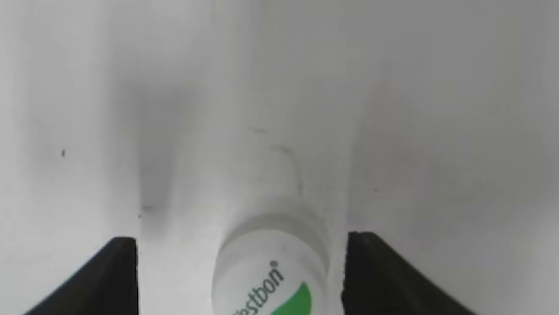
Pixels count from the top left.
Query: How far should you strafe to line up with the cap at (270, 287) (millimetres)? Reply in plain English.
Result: For the fingers to line up with the cap at (270, 287), the hand should shift 7 mm right.
